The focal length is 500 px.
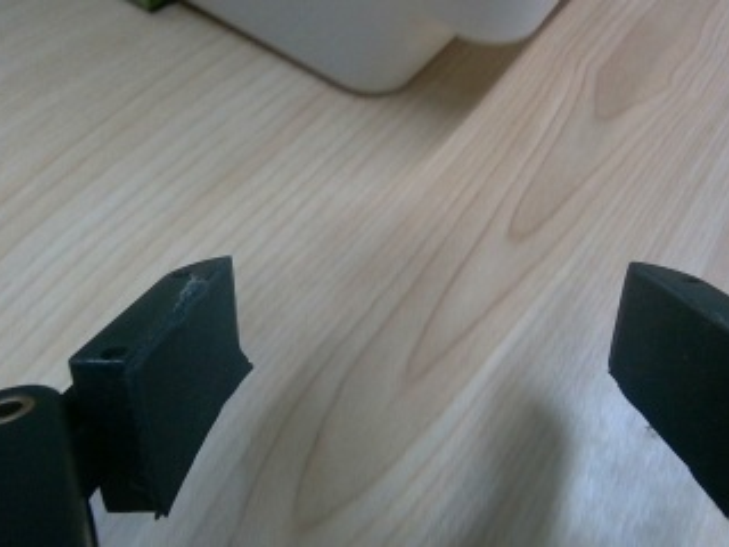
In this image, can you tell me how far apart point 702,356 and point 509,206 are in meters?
0.084

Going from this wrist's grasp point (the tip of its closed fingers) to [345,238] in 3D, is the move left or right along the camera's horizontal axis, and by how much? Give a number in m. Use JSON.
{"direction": "left", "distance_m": 0.019}

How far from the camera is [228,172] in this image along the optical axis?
14.8 cm

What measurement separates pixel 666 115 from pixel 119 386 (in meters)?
0.176

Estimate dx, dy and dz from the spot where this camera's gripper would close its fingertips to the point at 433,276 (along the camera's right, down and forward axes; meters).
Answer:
(0.005, -0.007, 0.017)

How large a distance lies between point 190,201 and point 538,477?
0.378 feet

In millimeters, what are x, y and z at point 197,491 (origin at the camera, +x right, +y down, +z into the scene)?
(-35, 46, 106)

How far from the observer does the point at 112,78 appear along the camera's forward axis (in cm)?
17.0

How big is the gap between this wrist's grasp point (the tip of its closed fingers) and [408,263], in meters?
0.022

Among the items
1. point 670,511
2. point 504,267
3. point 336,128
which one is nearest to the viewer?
point 670,511

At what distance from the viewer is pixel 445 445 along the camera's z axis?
0.109 metres

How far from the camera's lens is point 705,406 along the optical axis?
0.065 meters

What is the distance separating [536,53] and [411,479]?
0.496ft

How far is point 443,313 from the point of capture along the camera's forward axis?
0.125 meters

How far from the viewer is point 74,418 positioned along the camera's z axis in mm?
69

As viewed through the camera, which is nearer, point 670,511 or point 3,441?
point 3,441

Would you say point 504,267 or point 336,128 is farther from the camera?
point 336,128

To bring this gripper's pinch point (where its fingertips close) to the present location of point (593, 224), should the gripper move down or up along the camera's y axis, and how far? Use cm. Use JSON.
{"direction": "up", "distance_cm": 2.2}

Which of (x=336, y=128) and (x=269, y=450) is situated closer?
(x=269, y=450)

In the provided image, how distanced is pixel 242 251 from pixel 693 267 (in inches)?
4.83

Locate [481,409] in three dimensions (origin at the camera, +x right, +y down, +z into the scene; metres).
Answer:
(0.027, 0.031, 0.113)

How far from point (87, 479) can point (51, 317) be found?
0.228ft

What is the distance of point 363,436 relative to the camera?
0.111 m

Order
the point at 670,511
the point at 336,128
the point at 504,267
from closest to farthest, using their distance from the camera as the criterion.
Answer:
the point at 670,511, the point at 504,267, the point at 336,128

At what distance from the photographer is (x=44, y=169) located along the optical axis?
0.149 metres

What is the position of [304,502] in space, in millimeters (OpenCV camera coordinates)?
(-13, 48, 104)

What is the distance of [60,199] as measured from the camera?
0.472 feet
